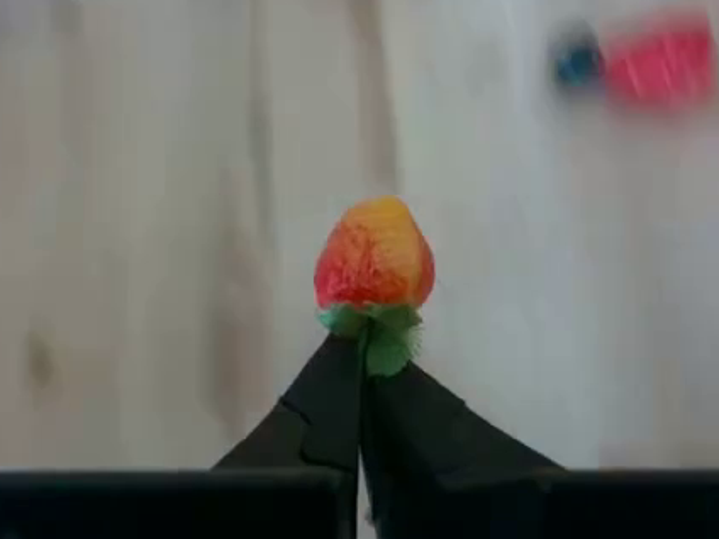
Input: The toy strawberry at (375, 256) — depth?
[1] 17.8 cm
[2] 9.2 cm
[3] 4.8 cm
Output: 2
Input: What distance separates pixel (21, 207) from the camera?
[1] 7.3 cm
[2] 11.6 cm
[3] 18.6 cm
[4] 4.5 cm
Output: 3
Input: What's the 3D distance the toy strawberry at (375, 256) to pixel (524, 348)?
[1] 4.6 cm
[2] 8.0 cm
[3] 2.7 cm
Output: 2
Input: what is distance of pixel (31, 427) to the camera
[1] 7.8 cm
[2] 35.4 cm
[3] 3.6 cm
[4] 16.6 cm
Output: 4
